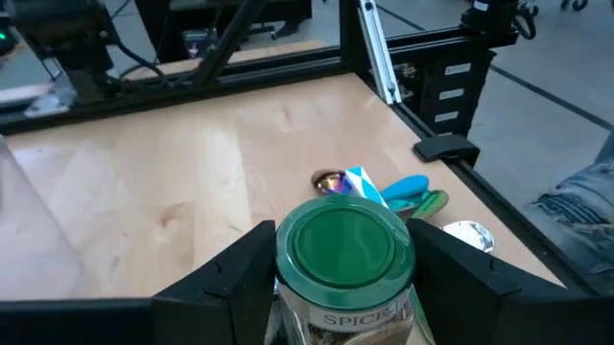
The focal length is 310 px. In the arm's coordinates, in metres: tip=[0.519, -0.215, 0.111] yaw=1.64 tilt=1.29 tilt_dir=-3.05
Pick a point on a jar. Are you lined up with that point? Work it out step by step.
Jar: at (342, 243)
Where the gripper would land, going straight down: (338, 229)
Gap right in the picture: about 0.001 m
Gap up in the picture: about -0.015 m
Picture right, in the arm's axes = (cos(yaw), sin(yaw)) = (cos(1.64), sin(1.64)) = (-0.069, 0.998)
Picture up, in the arm's axes = (-sin(yaw), cos(yaw)) = (-0.998, -0.069)
Move = gap right * picture right + gap up * picture up = 0.001 * (-0.069, 0.998) + (-0.015) * (-0.998, -0.069) = (0.015, 0.002) m
Goal = tip + move = (0.519, -0.215) + (0.015, 0.002) = (0.534, -0.213) m
Distance to move = sqrt(0.015^2 + 0.002^2) = 0.015 m
Lined up (within 0.02 m)? 0.015 < 0.02, so yes
